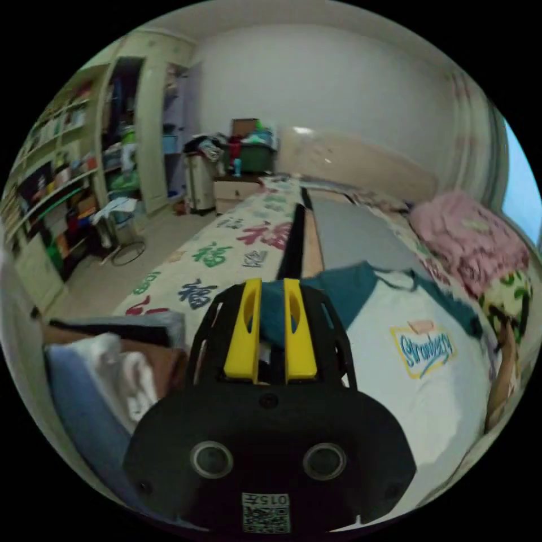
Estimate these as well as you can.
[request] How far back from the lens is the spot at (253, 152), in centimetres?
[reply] About 121.9 cm from the camera.
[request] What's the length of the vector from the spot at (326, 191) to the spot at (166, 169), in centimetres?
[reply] About 213.2 cm apart.
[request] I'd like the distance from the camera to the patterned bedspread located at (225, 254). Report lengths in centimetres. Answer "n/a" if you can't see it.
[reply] It's 40.9 cm away.
